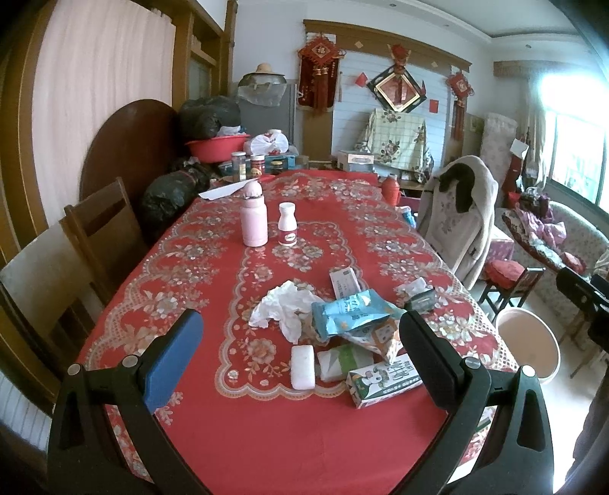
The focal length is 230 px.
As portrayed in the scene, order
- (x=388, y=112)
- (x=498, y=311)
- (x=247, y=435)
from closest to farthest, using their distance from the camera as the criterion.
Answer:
(x=247, y=435) < (x=498, y=311) < (x=388, y=112)

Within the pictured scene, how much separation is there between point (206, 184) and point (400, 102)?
276.8 centimetres

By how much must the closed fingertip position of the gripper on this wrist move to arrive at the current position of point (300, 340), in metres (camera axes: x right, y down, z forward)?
(-0.002, 0.114, 0.233)

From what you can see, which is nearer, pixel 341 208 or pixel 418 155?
pixel 341 208

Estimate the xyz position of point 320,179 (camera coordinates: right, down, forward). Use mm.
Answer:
(87, -315, 1040)

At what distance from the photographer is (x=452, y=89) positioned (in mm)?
2330

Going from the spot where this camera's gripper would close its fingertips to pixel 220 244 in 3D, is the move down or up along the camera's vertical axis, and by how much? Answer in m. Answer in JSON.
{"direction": "up", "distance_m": 0.048}

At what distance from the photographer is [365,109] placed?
8.439ft

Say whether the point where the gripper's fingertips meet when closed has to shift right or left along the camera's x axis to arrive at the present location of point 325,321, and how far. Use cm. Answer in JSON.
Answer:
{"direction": "right", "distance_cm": 3.3}

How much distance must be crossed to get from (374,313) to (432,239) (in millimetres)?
1087

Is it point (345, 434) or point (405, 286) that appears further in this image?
point (405, 286)

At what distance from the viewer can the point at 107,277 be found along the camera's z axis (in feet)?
2.289

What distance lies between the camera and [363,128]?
2.705 m

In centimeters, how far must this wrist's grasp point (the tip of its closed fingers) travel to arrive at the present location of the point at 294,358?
19.6

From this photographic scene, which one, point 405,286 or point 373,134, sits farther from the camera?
point 373,134

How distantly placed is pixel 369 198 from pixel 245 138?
984 mm

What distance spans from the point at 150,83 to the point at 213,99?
20.53 inches

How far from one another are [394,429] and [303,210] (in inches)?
29.27

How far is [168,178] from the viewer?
97.9cm

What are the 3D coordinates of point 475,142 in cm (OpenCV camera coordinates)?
(282.3, -172.7, 272.3)

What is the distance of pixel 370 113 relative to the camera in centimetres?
260.2

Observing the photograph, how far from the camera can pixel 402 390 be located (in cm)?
25.0

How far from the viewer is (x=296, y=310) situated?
1.278 ft

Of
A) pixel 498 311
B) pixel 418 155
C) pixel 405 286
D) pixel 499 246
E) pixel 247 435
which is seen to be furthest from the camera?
pixel 418 155

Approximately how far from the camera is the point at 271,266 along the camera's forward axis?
545mm

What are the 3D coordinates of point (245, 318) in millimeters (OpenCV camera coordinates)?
(-101, 124, 402)

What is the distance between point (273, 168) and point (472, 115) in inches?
140.00
